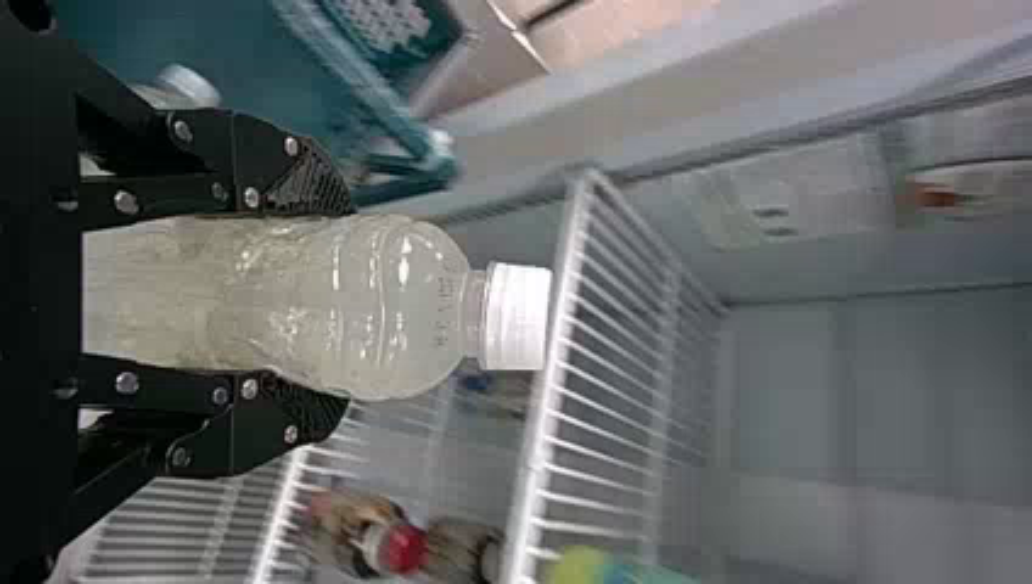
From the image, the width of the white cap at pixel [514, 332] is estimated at 1.7 centimetres.
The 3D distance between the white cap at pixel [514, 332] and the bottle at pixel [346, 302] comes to 4.5 centimetres.
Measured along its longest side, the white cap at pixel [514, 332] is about 2.9 centimetres.
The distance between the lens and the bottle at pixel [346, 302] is 13.2 centimetres.
